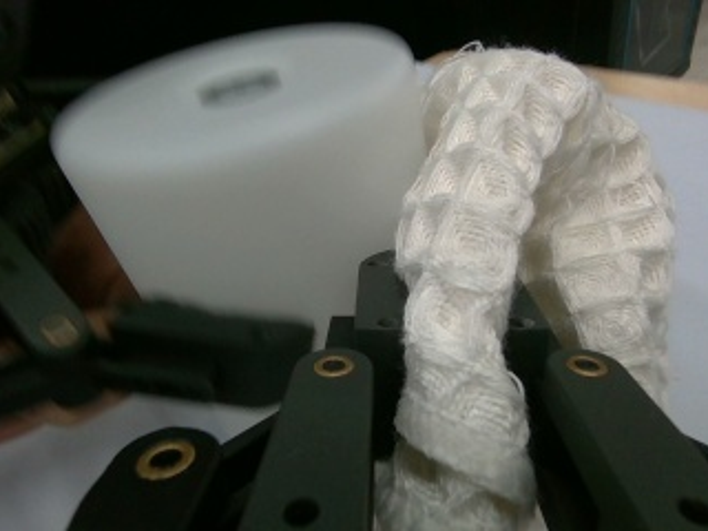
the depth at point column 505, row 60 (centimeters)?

I'd say 9.0 centimeters.

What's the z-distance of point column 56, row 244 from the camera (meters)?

0.156 meters from the camera.

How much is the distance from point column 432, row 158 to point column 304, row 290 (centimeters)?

Around 4.7 centimeters, point to point.

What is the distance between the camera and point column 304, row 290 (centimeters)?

Point column 304, row 290 sits about 11.6 centimeters away.

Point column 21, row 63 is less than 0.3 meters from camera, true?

Yes.

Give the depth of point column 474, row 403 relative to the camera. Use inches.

Its depth is about 2.6 inches.

